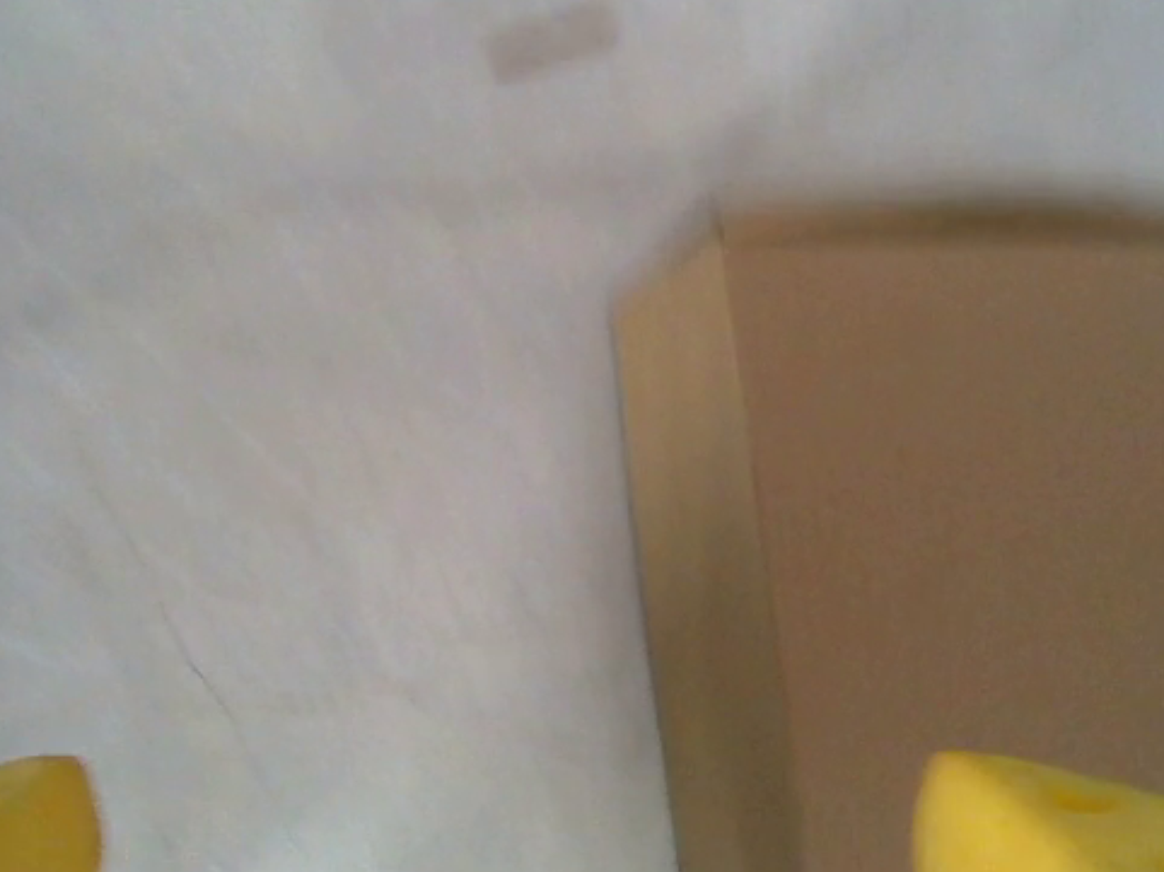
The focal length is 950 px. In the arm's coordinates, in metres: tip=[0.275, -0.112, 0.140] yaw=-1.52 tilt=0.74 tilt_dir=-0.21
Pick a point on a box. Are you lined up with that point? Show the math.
Box: at (959, 452)
Going straight down, the gripper lands at: (375, 749)
Gap right in the image ≈ 0.110 m
Gap up in the image ≈ 0.057 m
Image right, in the arm's axes = (cos(yaw), sin(yaw)) = (cos(-1.52), sin(-1.52)) = (0.051, -0.999)
Image up, in the arm's axes = (-sin(yaw), cos(yaw)) = (0.999, 0.051)
Move = gap right × image right + gap up × image up = 0.110 × (0.051, -0.999) + 0.057 × (0.999, 0.051) = (0.063, -0.107) m
Target = tip + move = (0.275, -0.112) + (0.063, -0.107) = (0.338, -0.219) m
Distance to move = √(0.063² + (-0.107)²) = 0.124 m
Lined up (within 0.02 m)? 0.124 ≥ 0.02, so no
